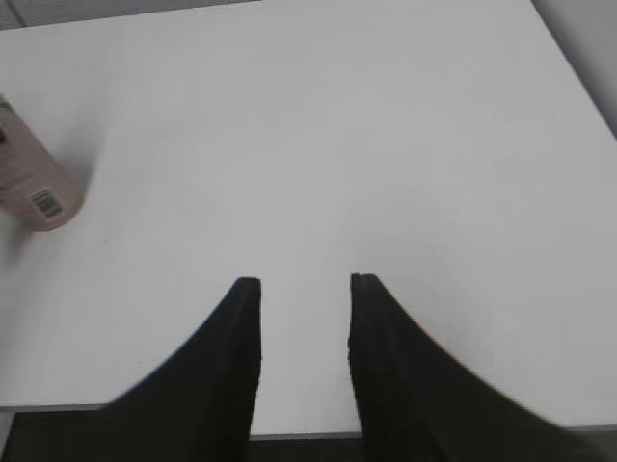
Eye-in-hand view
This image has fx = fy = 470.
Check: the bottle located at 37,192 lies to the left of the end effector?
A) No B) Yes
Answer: B)
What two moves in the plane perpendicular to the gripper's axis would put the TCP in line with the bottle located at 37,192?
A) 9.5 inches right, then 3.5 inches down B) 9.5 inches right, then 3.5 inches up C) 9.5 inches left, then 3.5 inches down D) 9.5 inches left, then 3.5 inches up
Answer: C)
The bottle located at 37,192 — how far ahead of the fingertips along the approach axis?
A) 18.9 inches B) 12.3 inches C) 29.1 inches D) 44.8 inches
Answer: B)
